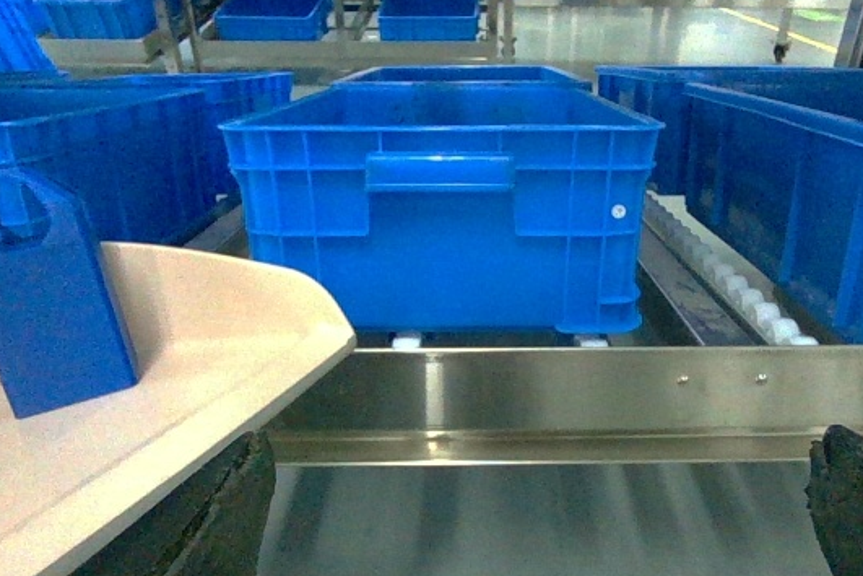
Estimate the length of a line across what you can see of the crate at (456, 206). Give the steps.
True span ≈ 29.3 cm
Endpoints: (245, 203), (641, 209)
Span in pixels = √((641 − 245)² + (209 − 203)²) = 396 px
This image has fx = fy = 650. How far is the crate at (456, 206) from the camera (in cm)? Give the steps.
Distance from the camera = focal length × true span ÷ span in pixels = 650 × 29.3 ÷ 396 = 48.1 cm
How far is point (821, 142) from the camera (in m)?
0.533
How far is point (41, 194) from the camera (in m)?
0.257
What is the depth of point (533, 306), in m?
0.498
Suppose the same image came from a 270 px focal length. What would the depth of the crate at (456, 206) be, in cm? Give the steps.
Distance from the camera = focal length × true span ÷ span in pixels = 270 × 29.3 ÷ 396 = 20.0 cm
